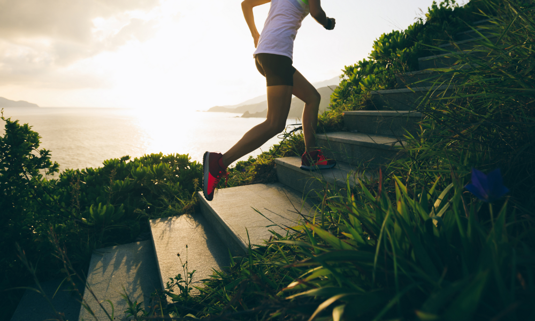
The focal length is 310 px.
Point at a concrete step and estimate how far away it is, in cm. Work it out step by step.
Position in the image: (246, 217)
Opposite edges: (206, 219), (312, 204)
Size in the image = sqrt((312 - 206)^2 + (219 - 204)^2) = 107 px
True size ≈ 51.1 cm
Distance from the camera = focal length * true size / size in the image = 310 * 51.1 / 107 = 148.0 cm
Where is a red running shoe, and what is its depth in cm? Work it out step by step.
Position in the image: (211, 173)
Opposite edges: (208, 200), (214, 152)
Size in the image = sqrt((214 - 208)^2 + (200 - 152)^2) = 48 px
True size ≈ 24.7 cm
Distance from the camera = focal length * true size / size in the image = 310 * 24.7 / 48 = 159.5 cm
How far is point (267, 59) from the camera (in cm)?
149.1
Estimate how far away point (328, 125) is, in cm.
213.6
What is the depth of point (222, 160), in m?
1.58
